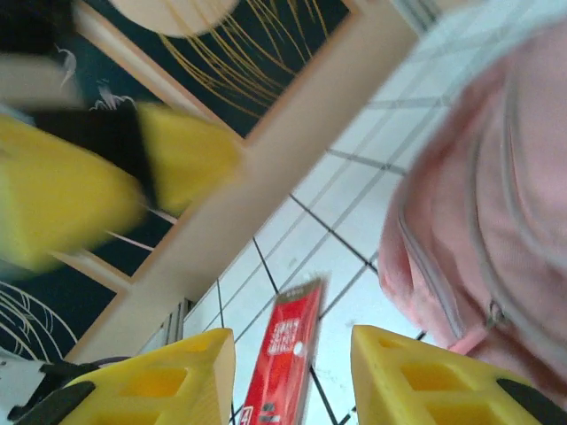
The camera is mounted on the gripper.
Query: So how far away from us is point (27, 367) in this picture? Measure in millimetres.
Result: 372 mm
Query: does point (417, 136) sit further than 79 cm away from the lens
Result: no
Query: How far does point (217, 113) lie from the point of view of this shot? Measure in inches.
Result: 24.8 in
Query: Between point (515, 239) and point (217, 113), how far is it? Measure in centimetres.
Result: 55.8 cm
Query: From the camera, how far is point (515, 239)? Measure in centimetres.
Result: 15.9 cm
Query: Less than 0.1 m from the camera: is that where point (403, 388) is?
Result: yes
